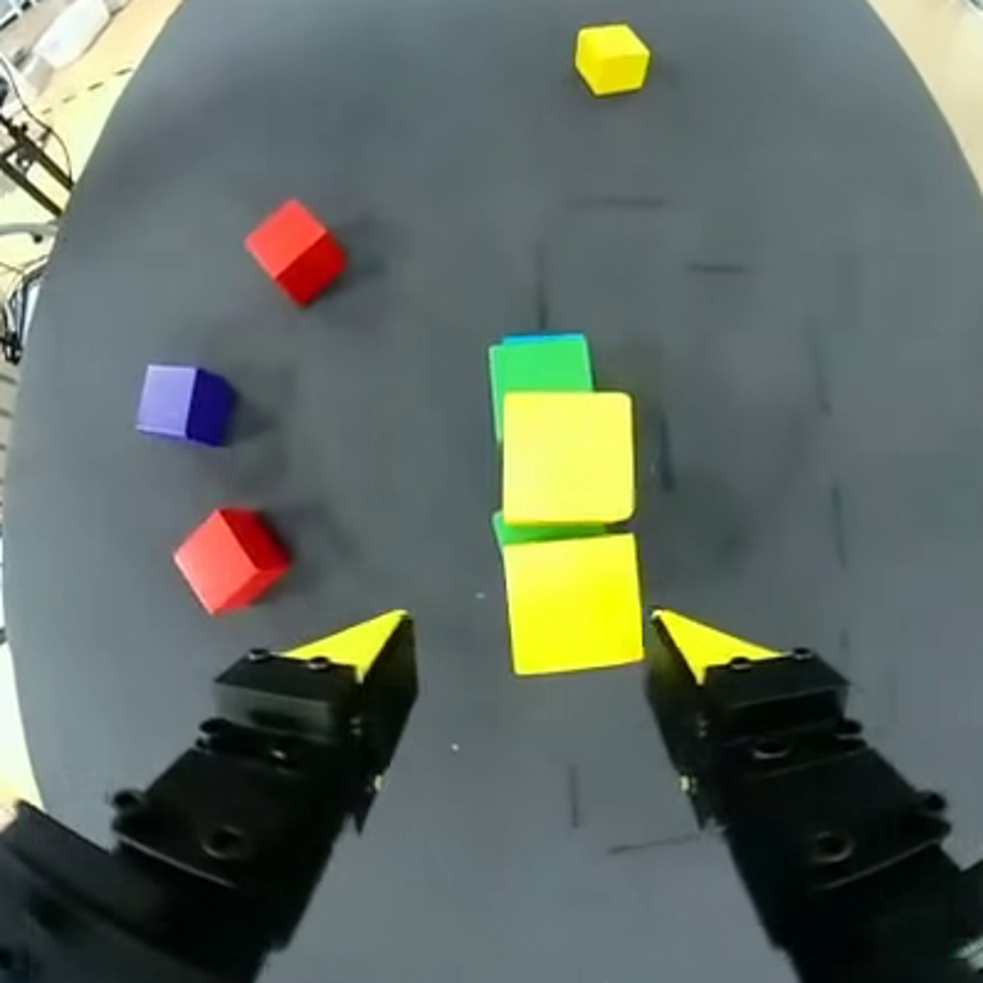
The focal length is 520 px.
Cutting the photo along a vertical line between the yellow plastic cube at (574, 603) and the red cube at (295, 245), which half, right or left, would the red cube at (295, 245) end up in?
left

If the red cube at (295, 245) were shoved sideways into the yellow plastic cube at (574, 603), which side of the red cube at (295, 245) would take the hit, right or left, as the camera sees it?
right

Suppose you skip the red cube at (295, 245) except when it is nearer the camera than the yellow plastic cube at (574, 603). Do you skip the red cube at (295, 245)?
yes

